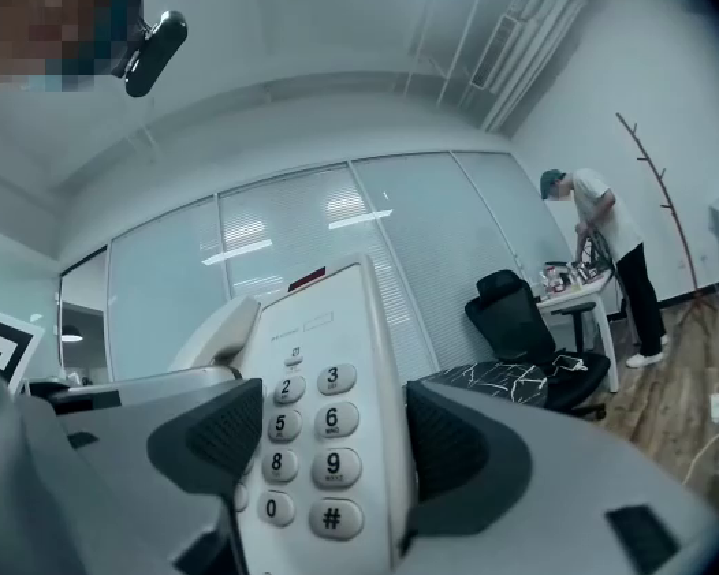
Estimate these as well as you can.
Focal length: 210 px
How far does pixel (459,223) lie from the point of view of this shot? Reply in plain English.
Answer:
That's 1.53 m.
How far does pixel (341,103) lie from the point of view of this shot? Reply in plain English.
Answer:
That's 1.71 m.
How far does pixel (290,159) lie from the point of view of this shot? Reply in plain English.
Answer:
That's 1.42 m.
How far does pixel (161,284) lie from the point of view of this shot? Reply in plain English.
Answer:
That's 1.02 m.
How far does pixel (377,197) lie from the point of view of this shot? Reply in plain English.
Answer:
That's 1.47 m.
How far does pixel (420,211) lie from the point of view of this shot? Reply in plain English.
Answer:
That's 1.50 m.
